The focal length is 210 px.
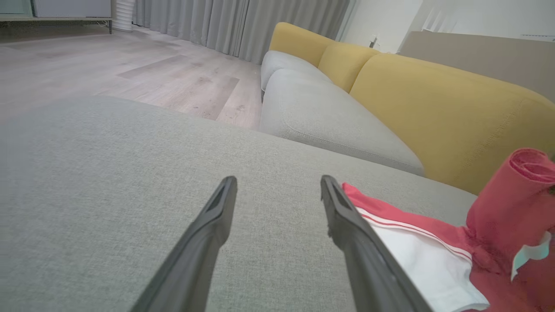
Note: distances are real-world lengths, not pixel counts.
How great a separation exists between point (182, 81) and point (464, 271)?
188.4 centimetres

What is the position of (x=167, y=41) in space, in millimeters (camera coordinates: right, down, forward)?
(-1424, -1609, 2702)

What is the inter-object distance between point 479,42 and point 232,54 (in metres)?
3.10

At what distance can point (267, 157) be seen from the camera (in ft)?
1.13

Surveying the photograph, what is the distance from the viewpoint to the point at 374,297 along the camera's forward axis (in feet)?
0.19

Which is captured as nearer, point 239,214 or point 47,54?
point 239,214

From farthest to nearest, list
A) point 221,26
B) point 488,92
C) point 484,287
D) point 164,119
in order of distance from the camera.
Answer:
1. point 221,26
2. point 488,92
3. point 164,119
4. point 484,287

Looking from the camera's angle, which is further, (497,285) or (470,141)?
(470,141)

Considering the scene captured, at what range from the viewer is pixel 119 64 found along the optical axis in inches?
59.87

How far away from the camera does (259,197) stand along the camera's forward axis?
0.26 meters

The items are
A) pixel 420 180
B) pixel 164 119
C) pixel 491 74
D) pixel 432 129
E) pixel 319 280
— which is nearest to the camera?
pixel 319 280

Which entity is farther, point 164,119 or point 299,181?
point 164,119

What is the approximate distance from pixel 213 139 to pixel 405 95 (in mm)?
1010

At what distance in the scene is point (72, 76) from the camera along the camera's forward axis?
3.802 feet

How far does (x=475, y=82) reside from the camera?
0.71 m

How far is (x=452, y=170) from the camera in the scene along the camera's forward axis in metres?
0.70

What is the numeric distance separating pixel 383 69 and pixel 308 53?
1.58 metres

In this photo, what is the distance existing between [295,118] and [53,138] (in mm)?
552

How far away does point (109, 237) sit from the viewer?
0.566 feet

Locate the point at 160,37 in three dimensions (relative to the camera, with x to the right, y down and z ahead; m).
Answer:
(-1.567, -1.711, 2.777)

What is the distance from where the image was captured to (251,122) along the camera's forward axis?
4.543 feet

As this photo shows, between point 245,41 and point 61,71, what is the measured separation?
2.59m

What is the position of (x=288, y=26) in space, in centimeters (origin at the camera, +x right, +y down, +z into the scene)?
(14.3, -166.6, 251.1)
